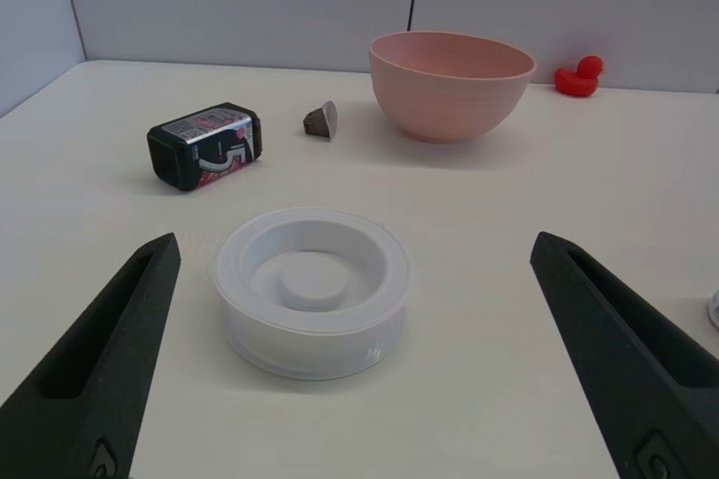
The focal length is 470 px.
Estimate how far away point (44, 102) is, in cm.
48.7
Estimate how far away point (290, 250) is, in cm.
28.1
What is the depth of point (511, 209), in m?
0.360
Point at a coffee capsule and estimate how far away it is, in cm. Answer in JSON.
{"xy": [322, 122], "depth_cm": 43.4}
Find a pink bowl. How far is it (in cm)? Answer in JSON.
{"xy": [450, 85], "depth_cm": 37.0}
